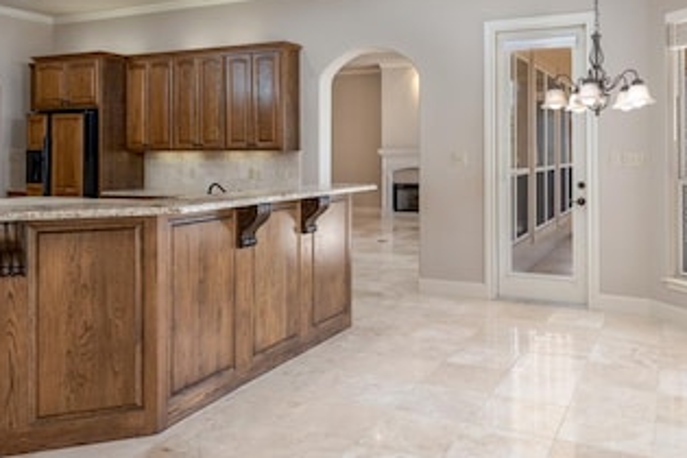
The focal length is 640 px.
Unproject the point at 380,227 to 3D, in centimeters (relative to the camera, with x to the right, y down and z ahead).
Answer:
(63, -6, 1053)

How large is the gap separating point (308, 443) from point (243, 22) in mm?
4694

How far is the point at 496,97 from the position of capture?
5303mm

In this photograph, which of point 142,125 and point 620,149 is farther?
point 142,125

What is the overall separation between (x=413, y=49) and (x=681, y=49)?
221cm

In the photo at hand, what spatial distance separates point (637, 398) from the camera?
3.42 m

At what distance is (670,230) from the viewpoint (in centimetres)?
471

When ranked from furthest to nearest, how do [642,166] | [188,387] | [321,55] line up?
[321,55] > [642,166] > [188,387]

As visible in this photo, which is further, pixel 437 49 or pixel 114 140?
pixel 114 140

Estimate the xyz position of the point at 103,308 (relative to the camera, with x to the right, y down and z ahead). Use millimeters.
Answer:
(-1068, 337, 2995)

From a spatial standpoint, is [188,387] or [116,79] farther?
[116,79]

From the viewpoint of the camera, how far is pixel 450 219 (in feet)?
18.5

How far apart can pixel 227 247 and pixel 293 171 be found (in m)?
2.90

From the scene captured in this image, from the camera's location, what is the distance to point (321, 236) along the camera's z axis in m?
4.44

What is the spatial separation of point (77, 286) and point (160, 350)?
464 millimetres

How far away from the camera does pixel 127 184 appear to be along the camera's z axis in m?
7.05

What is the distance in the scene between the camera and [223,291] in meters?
3.53

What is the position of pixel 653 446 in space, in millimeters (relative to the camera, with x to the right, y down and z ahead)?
(1365, 935, 2883)

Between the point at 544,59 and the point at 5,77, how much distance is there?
5743 mm

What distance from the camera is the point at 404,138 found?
454 inches

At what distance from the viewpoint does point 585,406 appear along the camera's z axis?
10.9 ft

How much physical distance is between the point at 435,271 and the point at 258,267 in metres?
2.37

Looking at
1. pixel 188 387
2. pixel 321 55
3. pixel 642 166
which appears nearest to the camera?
pixel 188 387
